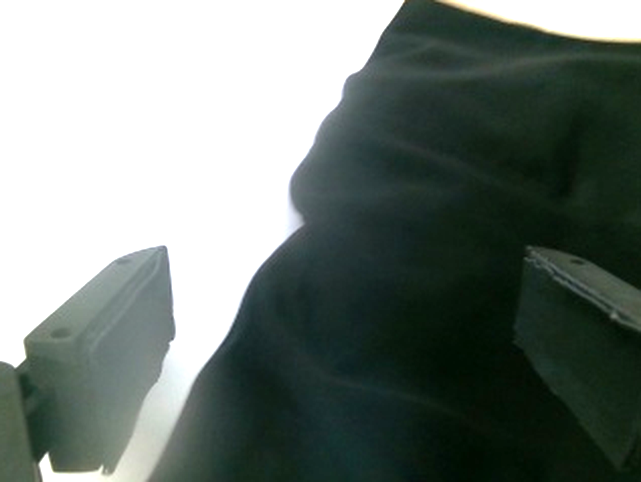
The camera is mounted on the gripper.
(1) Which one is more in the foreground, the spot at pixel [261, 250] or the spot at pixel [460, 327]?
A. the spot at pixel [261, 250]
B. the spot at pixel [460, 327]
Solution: B.
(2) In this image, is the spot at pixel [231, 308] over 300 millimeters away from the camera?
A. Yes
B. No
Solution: B.
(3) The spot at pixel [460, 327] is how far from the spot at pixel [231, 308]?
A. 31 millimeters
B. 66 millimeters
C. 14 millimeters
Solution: B.
